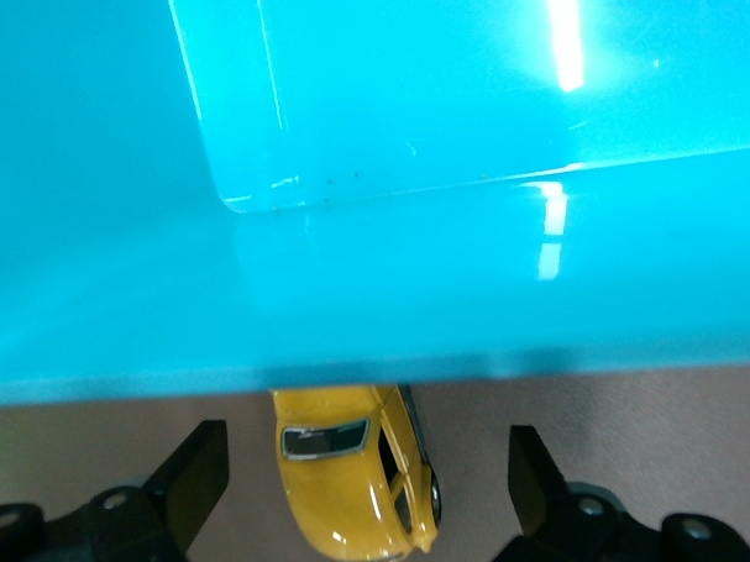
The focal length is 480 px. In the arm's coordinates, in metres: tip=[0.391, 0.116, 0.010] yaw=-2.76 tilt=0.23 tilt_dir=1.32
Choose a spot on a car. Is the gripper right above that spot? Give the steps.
Car: at (334, 513)
Where the gripper would land: (369, 451)
Offset right in the picture ~ -0.010 m
Offset up in the picture ~ -0.013 m
Picture right, in the arm's axes = (cos(yaw), sin(yaw)) = (cos(-2.76), sin(-2.76)) = (-0.928, -0.372)
Picture up, in the arm's axes = (-sin(yaw), cos(yaw)) = (0.372, -0.928)
Move = offset right * picture right + offset up * picture up = -0.010 * (-0.928, -0.372) + (-0.013) * (0.372, -0.928) = (0.004, 0.016) m
Target = tip + move = (0.391, 0.116) + (0.004, 0.016) = (0.395, 0.132) m
Distance to move = sqrt(0.004**2 + 0.016**2) = 0.016 m
Lined up (within 0.02 m)? 0.016 < 0.02, so yes
